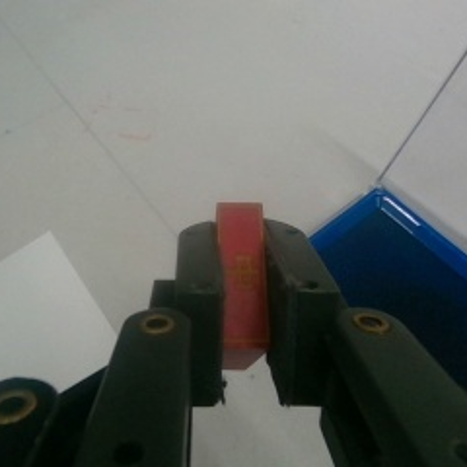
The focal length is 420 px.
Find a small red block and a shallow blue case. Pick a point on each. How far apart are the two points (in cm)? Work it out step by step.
Small red block: pixel (242, 283), depth ≈ 9.3 cm
Shallow blue case: pixel (448, 292), depth ≈ 17.5 cm
Offset across the image ≈ 9.5 cm
Depth offset = 17.5 - 9.3 = 8.2 cm
Distance = √(offset across the image² + depth offset²) = √(9.5² + 8.2²) = 12.5 cm
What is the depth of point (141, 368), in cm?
6.1
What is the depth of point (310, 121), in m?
0.250
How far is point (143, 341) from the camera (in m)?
0.067
